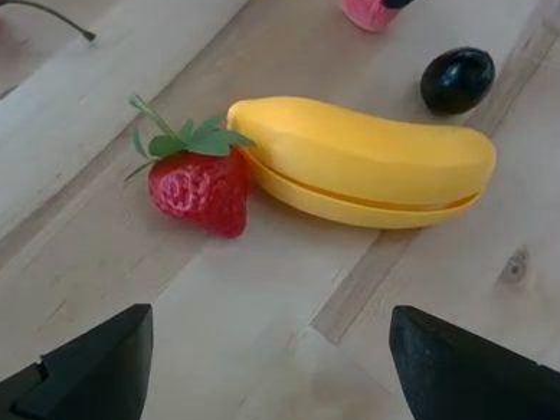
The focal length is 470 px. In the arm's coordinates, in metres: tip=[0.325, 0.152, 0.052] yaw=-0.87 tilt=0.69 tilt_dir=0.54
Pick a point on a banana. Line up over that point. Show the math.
Banana: at (363, 169)
Going straight down, the gripper lands at: (244, 346)
Error right in the picture ~ 0.032 m
Error up in the picture ~ 0.049 m
Picture right, in the arm's axes = (cos(yaw), sin(yaw)) = (cos(-0.87), sin(-0.87)) = (0.645, -0.764)
Picture up, in the arm's axes = (-sin(yaw), cos(yaw)) = (0.764, 0.645)
Move = error right * picture right + error up * picture up = 0.032 * (0.645, -0.764) + 0.049 * (0.764, 0.645) = (0.058, 0.007) m
New position = tip + move = (0.325, 0.152) + (0.058, 0.007) = (0.383, 0.159) m
Distance to move = sqrt(0.058**2 + 0.007**2) = 0.058 m
Lined up already (within 0.02 m)? 0.058 >= 0.02, so no
